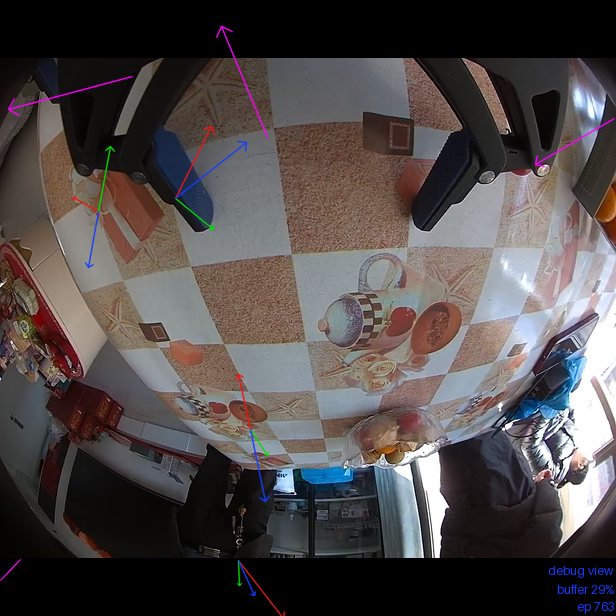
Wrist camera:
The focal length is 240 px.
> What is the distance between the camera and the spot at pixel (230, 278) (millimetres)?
Estimated at 147 mm.
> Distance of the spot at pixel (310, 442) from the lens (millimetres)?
Roughly 315 mm.
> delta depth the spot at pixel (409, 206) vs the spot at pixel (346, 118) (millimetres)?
That's about 27 mm.
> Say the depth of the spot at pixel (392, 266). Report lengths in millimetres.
Roughly 142 mm from the viewpoint.
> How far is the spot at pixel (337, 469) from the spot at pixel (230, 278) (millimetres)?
1304 mm or so.
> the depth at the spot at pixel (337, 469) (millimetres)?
The spot at pixel (337, 469) sits about 1024 mm away.
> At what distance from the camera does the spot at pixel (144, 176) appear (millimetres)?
Around 63 mm.
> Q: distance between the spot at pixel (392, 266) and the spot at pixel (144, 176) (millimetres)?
It's about 139 mm.
